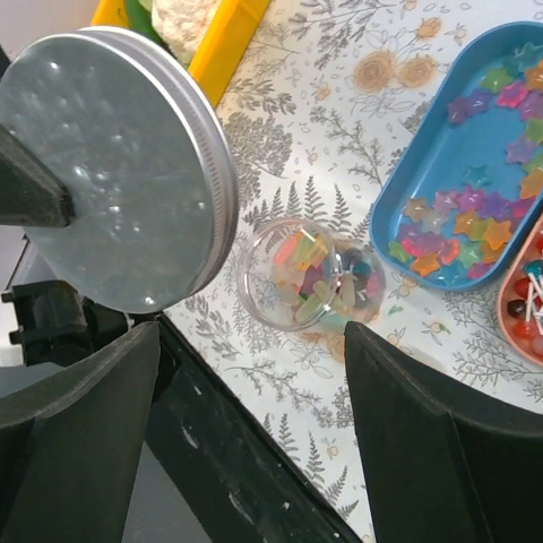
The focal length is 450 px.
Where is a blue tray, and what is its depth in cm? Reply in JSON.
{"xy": [437, 158], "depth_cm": 35.9}
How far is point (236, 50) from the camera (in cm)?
49.5
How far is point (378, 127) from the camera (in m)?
0.401
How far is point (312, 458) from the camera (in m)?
0.398
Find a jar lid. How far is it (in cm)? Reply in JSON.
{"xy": [97, 101], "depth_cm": 11.6}
